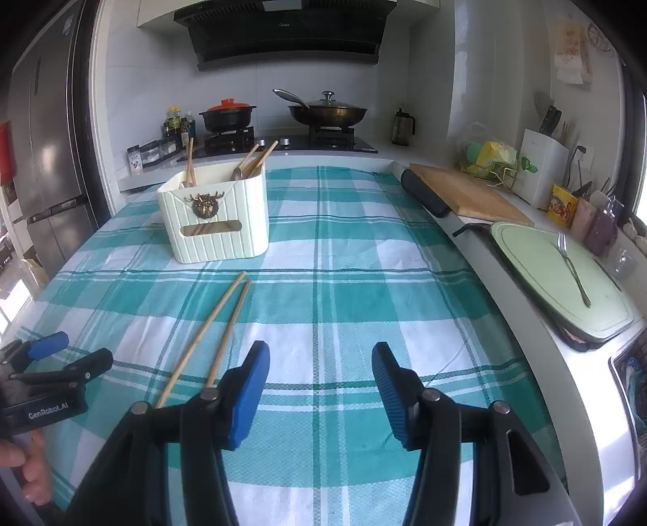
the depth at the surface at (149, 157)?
29.4 inches
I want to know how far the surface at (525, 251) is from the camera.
11.0 inches
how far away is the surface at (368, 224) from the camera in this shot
17.9 inches
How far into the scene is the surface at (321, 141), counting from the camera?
33.9 inches
